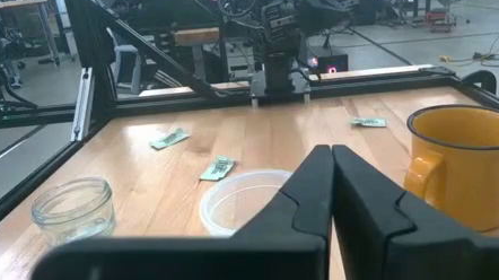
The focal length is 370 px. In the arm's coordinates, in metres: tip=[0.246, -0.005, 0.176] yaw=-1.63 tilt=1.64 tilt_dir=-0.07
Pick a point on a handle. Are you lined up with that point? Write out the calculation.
Handle: at (427, 166)
Going straight down, the gripper lands: below the picture
Error right in the picture: about 0.096 m
Error up in the picture: about 0.195 m
Picture right, in the arm's axes = (cos(yaw), sin(yaw)) = (cos(-1.63), sin(-1.63)) = (-0.059, -0.998)
Picture up, in the arm's axes = (-sin(yaw), cos(yaw)) = (0.998, -0.059)
Move = error right * picture right + error up * picture up = 0.096 * (-0.059, -0.998) + 0.195 * (0.998, -0.059) = (0.189, -0.107) m
Target = tip + move = (0.246, -0.005) + (0.189, -0.107) = (0.435, -0.112) m
Distance to move = sqrt(0.189^2 + (-0.107)^2) = 0.217 m
Lined up (within 0.02 m)? 0.217 >= 0.02, so no
